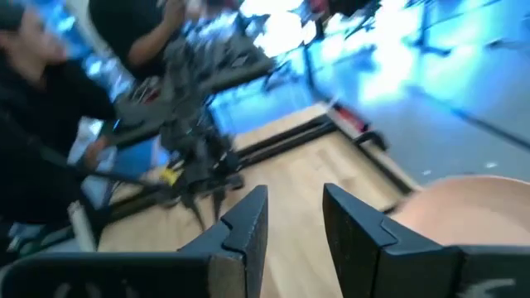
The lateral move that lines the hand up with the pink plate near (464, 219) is 0.22 m to the right.
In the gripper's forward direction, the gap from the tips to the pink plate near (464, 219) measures 0.17 m.
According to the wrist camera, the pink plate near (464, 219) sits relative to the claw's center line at 0.13 m down.
